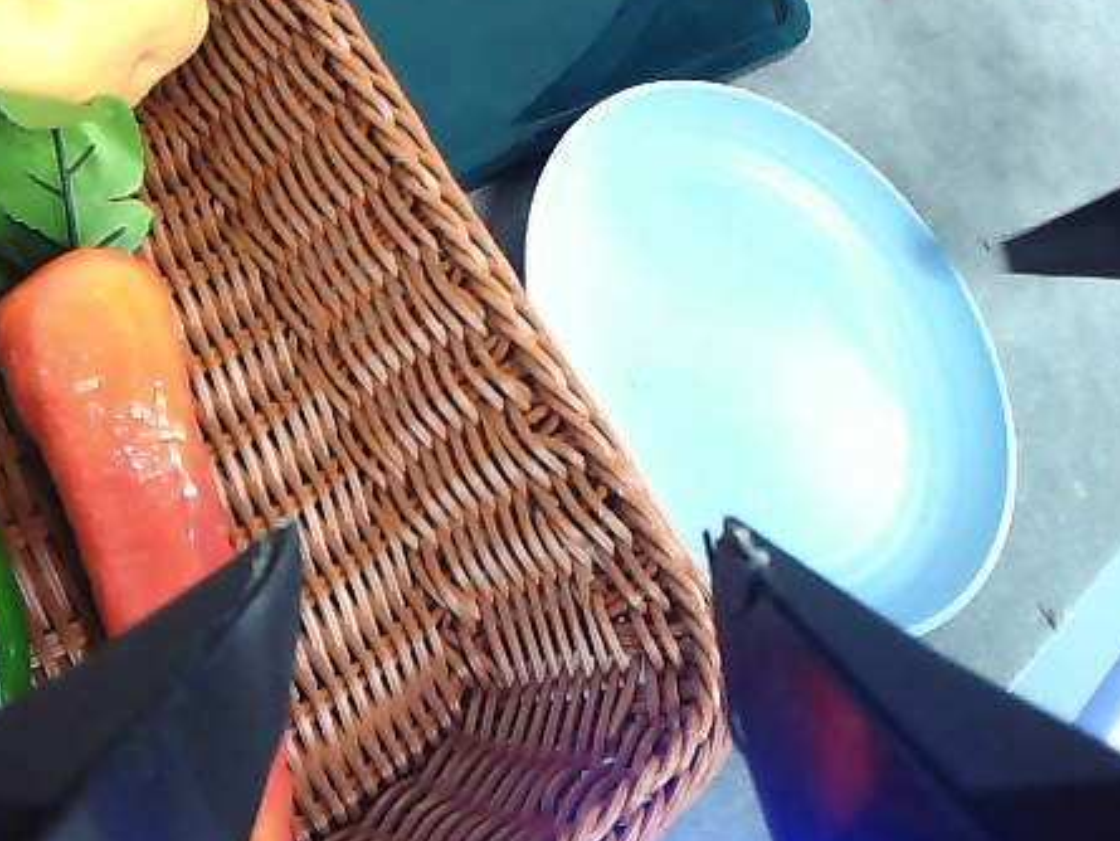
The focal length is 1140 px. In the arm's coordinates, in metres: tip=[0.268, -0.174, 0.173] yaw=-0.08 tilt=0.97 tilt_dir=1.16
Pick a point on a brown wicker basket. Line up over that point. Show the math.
Brown wicker basket: pixel (426, 391)
Going straight down, the gripper lands at: (197, 784)
Gap right in the image ≈ 0.037 m
Gap up in the image ≈ 0.090 m
Image right, in the arm's axes = (cos(yaw), sin(yaw)) = (cos(-0.08), sin(-0.08)) = (0.997, -0.080)
Image up, in the arm's axes = (-sin(yaw), cos(yaw)) = (0.080, 0.997)
Move = gap right * image right + gap up * image up = 0.037 * (0.997, -0.080) + 0.090 * (0.080, 0.997) = (0.044, 0.087) m
New position = tip + move = (0.268, -0.174) + (0.044, 0.087) = (0.312, -0.087) m
Distance to move = sqrt(0.044^2 + 0.087^2) = 0.097 m
Lined up already (within 0.02 m)? 0.097 >= 0.02, so no
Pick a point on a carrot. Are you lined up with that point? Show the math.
Carrot: pixel (91, 351)
Going straight down, the gripper lands at: (197, 784)
Gap right in the image ≈ -0.044 m
Gap up in the image ≈ 0.076 m
Image right, in the arm's axes = (cos(yaw), sin(yaw)) = (cos(-0.08), sin(-0.08)) = (0.997, -0.080)
Image up, in the arm's axes = (-sin(yaw), cos(yaw)) = (0.080, 0.997)
Move = gap right * image right + gap up * image up = -0.044 * (0.997, -0.080) + 0.076 * (0.080, 0.997) = (-0.038, 0.079) m
New position = tip + move = (0.268, -0.174) + (-0.038, 0.079) = (0.230, -0.095) m
Distance to move = sqrt((-0.038)^2 + 0.079^2) = 0.088 m
Lined up (within 0.02 m)? 0.088 >= 0.02, so no
